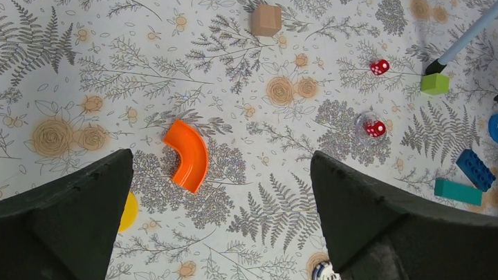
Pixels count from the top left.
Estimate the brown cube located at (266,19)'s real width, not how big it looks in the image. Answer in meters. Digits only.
0.040
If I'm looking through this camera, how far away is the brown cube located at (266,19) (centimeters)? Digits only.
37.1
